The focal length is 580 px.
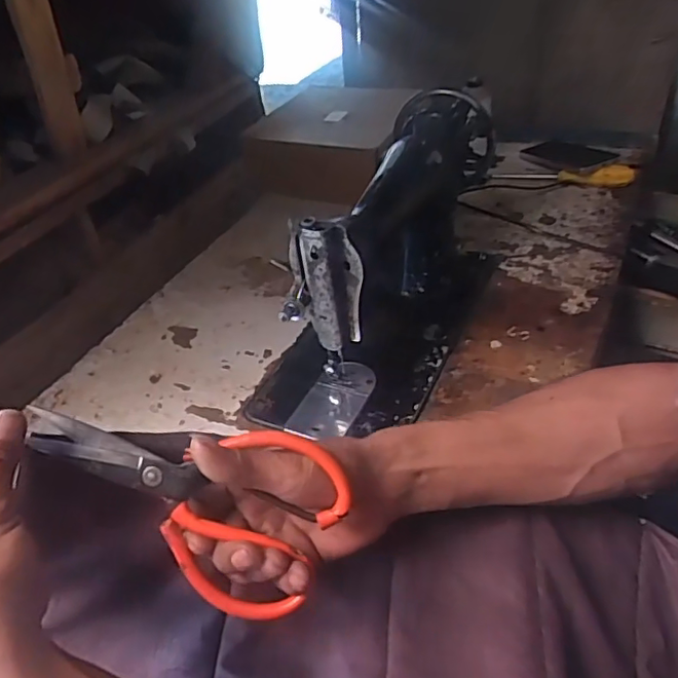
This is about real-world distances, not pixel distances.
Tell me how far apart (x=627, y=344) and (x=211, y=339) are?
0.605 m

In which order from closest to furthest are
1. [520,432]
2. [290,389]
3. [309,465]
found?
[309,465] → [520,432] → [290,389]

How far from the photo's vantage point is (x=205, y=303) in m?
0.787

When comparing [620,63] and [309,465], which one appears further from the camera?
[620,63]

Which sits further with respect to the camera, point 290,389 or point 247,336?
point 247,336

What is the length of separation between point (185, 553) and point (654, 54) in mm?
1144

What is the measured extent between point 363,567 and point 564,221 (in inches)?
24.59

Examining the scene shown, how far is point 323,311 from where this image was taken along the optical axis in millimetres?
568

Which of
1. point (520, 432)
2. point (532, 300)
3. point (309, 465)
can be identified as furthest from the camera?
point (532, 300)

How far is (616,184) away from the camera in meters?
0.884

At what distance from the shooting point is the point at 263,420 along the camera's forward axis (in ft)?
1.994

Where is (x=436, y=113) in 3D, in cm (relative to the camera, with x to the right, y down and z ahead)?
(12.0, -27.8, 71.6)

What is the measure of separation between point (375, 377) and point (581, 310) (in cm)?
26.1

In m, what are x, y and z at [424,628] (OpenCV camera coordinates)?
(0.058, 0.195, 0.391)

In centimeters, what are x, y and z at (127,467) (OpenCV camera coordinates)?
(-12.9, 7.9, 35.5)

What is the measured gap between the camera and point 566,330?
0.659 meters

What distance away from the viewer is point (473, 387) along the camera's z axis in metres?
0.609

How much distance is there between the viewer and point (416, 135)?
2.237 feet

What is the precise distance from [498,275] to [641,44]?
620 mm

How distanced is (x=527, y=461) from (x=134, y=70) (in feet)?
3.094

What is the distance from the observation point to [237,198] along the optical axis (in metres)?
1.040

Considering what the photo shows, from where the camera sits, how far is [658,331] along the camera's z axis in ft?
2.670

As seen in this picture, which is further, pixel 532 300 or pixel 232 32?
pixel 232 32
